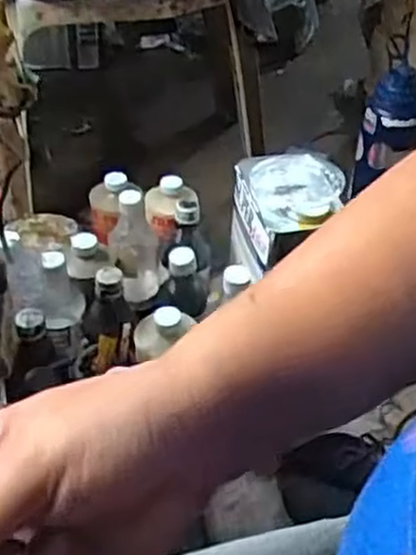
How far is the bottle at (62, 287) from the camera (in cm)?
85.4
